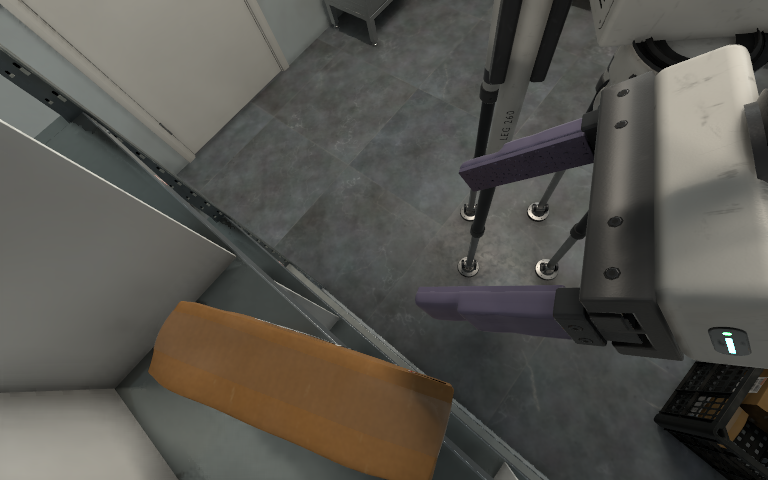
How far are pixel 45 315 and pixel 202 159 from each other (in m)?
2.11

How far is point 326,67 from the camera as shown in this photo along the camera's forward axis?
2232 mm

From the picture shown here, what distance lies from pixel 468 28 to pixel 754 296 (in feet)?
8.20

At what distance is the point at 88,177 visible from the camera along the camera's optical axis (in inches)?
9.38

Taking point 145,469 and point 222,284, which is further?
point 222,284

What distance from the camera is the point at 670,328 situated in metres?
0.11

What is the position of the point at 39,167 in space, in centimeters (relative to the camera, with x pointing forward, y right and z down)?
(21.4, -21.4, -4.5)

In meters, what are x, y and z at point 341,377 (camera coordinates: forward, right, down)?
(0.209, -0.026, 0.083)

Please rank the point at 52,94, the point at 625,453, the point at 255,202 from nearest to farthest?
the point at 52,94
the point at 625,453
the point at 255,202

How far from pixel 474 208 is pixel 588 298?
1.57 metres

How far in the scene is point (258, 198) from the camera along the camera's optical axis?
1.94 metres

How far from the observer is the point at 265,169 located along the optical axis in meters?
2.01

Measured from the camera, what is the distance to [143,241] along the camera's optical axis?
11.76 inches

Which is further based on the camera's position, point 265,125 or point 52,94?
point 265,125

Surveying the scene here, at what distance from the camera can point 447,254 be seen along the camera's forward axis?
5.406ft

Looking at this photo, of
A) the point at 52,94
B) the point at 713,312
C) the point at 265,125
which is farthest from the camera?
the point at 265,125

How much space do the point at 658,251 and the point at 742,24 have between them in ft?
1.47

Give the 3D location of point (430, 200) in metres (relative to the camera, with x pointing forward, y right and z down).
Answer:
(1.766, 0.238, -0.202)

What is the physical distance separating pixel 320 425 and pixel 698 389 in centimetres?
156.0

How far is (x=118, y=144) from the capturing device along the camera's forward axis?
0.51 metres

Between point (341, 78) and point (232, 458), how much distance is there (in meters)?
2.22

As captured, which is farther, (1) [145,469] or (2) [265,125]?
(2) [265,125]

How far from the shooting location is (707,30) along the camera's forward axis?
0.37m
